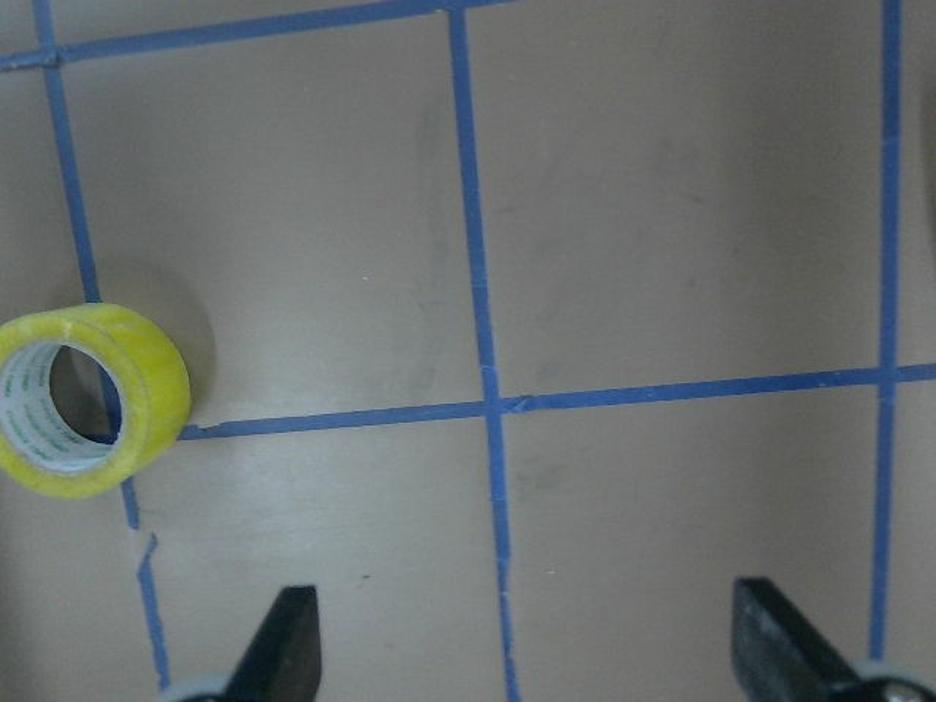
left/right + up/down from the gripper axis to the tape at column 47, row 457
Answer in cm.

27.0 cm to the left, 2.9 cm down.

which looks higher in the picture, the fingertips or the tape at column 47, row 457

The tape at column 47, row 457.

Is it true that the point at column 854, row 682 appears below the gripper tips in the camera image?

Yes.

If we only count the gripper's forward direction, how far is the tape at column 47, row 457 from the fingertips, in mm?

About 248 mm.

